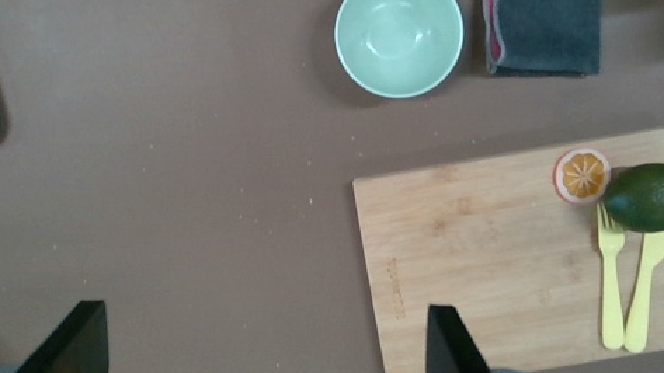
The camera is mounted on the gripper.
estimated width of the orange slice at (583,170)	5.6 cm
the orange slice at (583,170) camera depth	55.3 cm
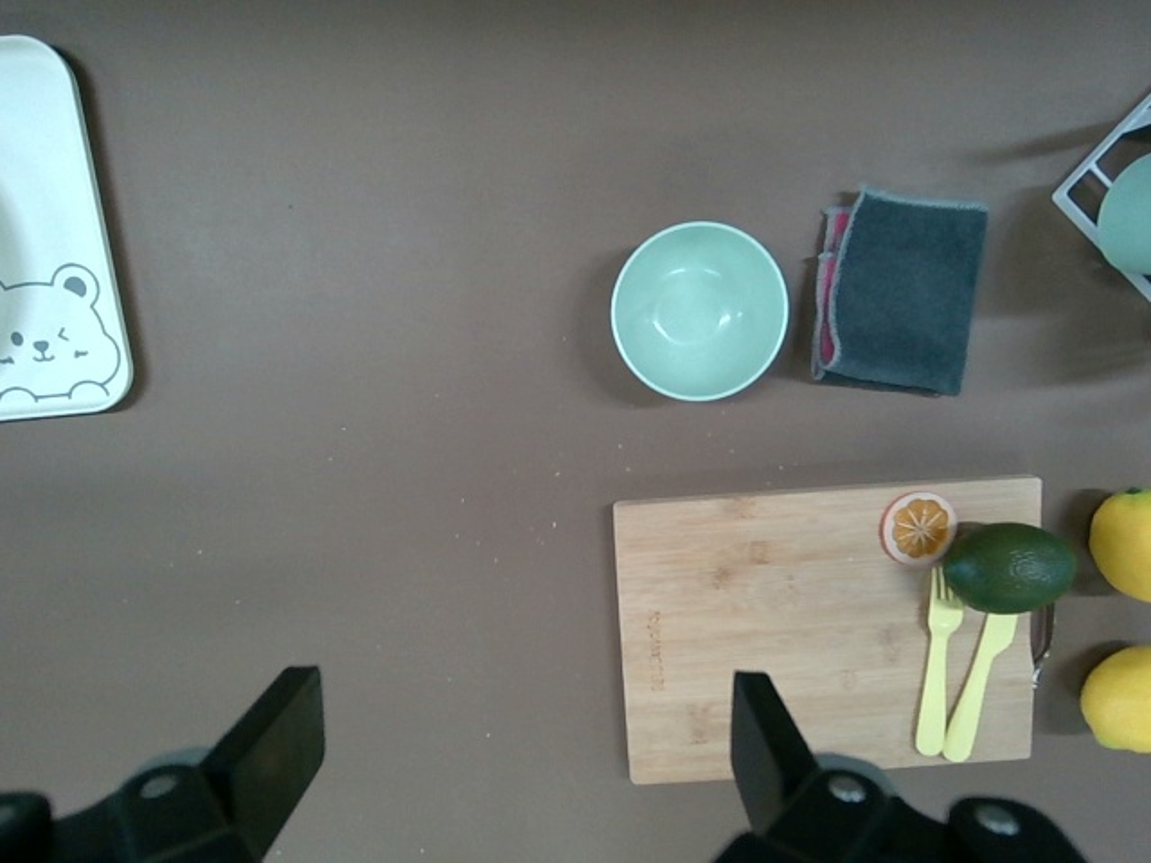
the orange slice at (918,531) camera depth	53.2 cm
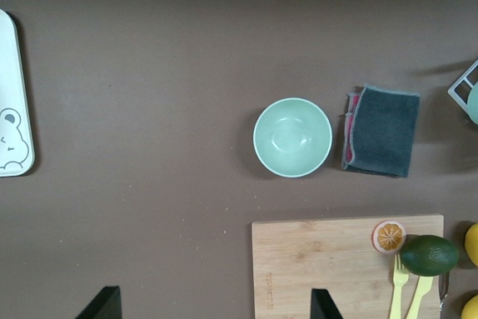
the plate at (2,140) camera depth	53.5 cm
